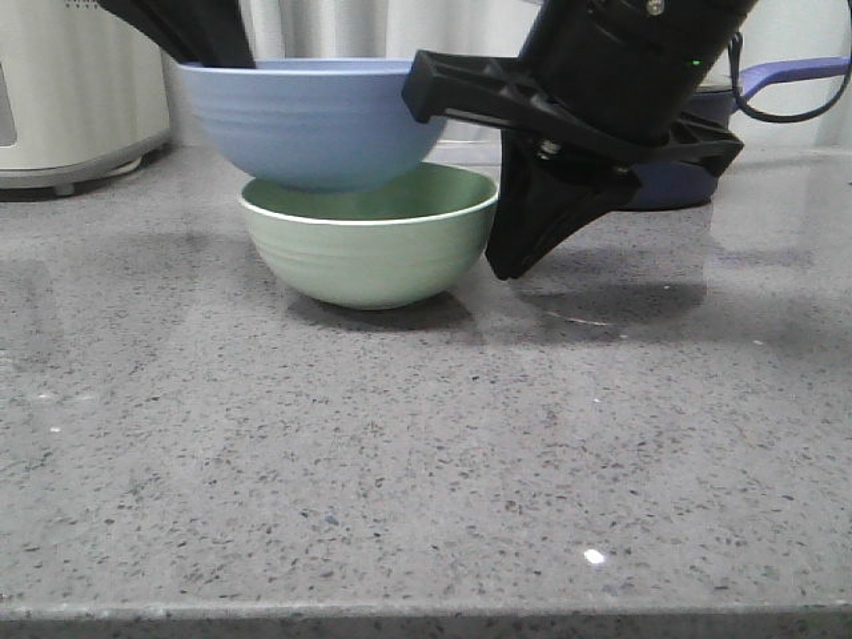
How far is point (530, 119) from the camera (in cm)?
23.4
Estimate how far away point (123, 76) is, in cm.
57.4
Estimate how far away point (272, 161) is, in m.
0.28
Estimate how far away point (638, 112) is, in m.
0.24
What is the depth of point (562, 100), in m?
0.25
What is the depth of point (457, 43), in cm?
78.7
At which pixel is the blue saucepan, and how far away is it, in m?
(670, 183), 0.488 m
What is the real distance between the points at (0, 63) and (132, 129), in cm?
12.9
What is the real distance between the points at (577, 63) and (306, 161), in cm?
11.7
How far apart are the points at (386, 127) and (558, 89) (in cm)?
7.4
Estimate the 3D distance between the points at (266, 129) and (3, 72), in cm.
33.2
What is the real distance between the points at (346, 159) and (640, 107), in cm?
12.1
